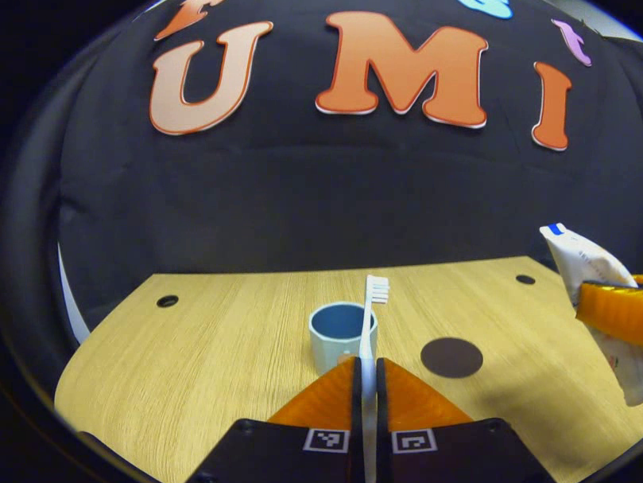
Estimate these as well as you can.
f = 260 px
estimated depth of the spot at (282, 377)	363 mm.
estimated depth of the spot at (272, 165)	491 mm.
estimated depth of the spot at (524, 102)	387 mm.
